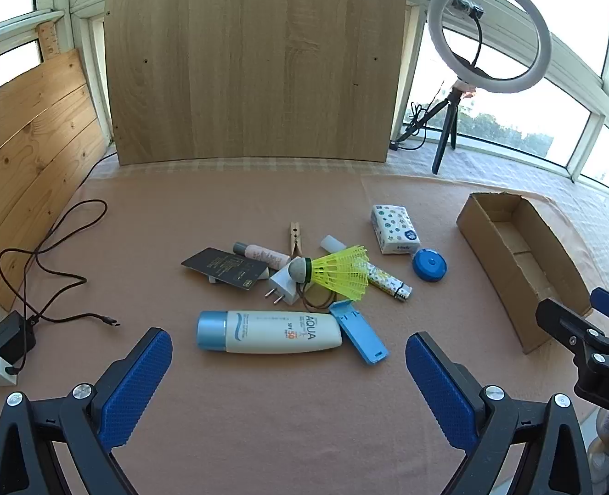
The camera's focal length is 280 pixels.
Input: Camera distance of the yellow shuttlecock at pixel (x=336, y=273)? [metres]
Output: 0.290 m
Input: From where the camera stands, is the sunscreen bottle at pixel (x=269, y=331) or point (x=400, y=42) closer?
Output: the sunscreen bottle at pixel (x=269, y=331)
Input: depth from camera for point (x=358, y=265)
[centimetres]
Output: 28.6 cm
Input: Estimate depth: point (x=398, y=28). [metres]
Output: 0.379 m
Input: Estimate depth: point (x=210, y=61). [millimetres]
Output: 391 mm
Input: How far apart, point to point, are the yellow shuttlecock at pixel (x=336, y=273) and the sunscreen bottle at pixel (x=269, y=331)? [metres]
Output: 0.090 m
